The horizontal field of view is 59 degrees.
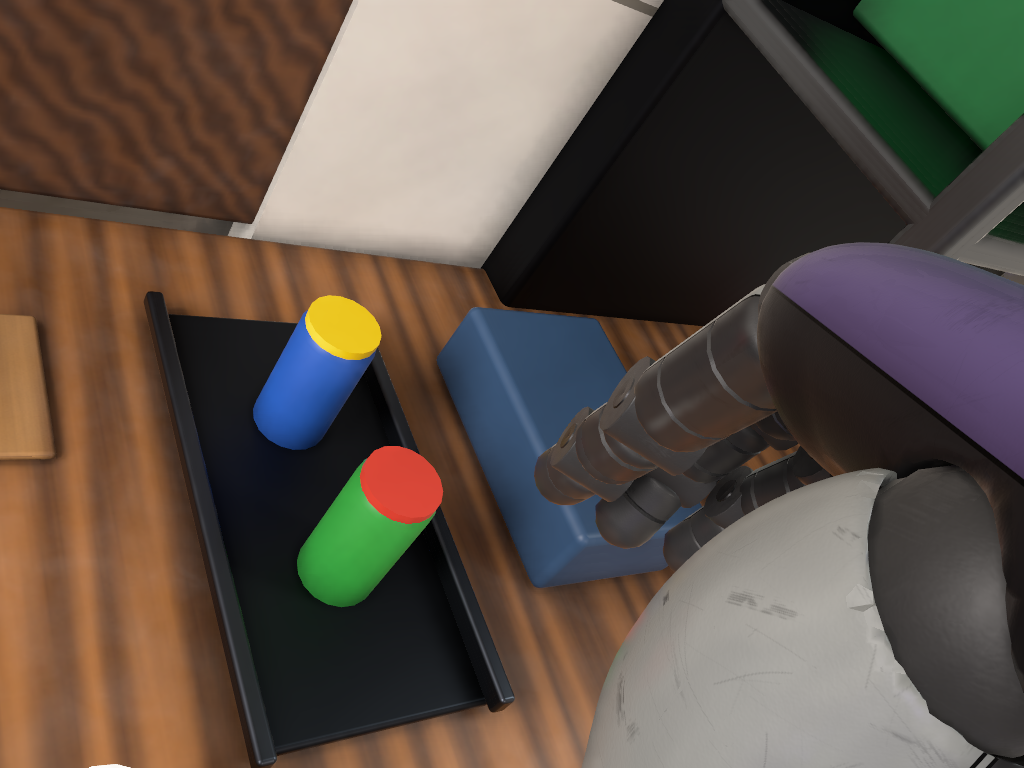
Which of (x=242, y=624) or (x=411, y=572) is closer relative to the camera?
(x=242, y=624)

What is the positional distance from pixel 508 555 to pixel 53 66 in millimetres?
569

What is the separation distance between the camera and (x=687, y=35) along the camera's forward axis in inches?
34.97

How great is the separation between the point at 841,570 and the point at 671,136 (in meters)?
0.911

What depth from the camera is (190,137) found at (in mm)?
844

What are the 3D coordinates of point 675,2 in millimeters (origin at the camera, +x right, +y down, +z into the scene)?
(162, -377, 902)

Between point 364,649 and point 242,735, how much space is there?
110 mm

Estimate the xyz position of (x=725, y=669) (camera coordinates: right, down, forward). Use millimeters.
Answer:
(30, 40, 127)

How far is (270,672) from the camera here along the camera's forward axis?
0.647 m

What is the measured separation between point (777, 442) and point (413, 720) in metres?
0.471

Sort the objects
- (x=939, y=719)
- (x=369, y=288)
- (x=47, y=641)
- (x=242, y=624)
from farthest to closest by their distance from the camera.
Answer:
(x=369, y=288), (x=242, y=624), (x=47, y=641), (x=939, y=719)

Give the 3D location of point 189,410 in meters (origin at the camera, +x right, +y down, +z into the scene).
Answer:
(-0.260, 0.021, 0.736)

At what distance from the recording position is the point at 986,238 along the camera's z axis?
707mm

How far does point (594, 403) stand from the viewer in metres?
0.919

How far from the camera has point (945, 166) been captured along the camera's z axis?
783mm

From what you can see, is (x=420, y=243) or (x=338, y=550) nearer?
(x=338, y=550)

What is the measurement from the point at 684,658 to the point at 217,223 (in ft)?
3.349

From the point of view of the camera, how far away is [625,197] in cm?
102.9

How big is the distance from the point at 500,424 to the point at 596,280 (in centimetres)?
33.2

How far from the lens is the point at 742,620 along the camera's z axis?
12.7 cm

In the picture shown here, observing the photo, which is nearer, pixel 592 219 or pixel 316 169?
pixel 316 169

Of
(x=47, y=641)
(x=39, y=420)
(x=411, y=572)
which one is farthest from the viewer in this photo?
(x=411, y=572)

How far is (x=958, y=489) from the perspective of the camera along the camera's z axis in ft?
0.400
